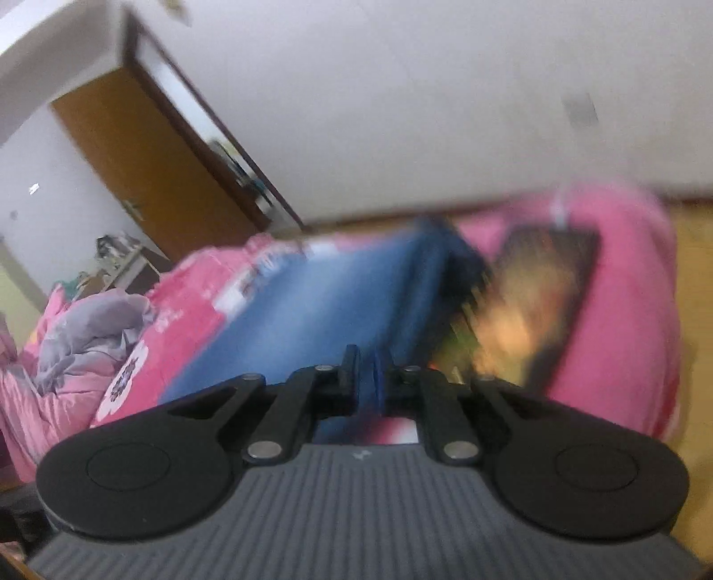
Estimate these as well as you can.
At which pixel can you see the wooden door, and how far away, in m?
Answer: <147, 174>, 1.835 meters
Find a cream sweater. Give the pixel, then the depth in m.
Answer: I can't find the cream sweater in this picture.
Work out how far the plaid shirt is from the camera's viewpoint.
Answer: I don't see the plaid shirt anywhere in the frame.
